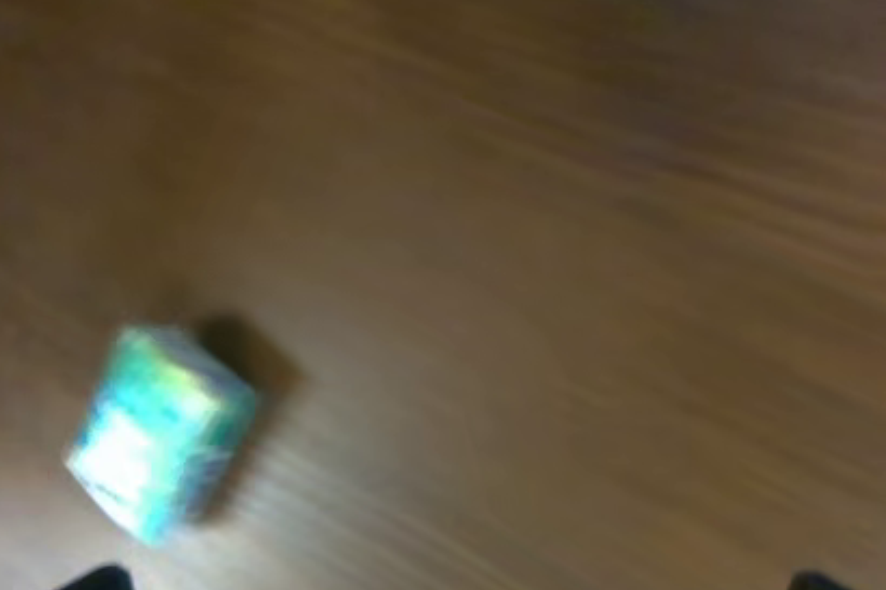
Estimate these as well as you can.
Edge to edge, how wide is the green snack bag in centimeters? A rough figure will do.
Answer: A gripper closing on the green snack bag needs an opening of about 6 cm.
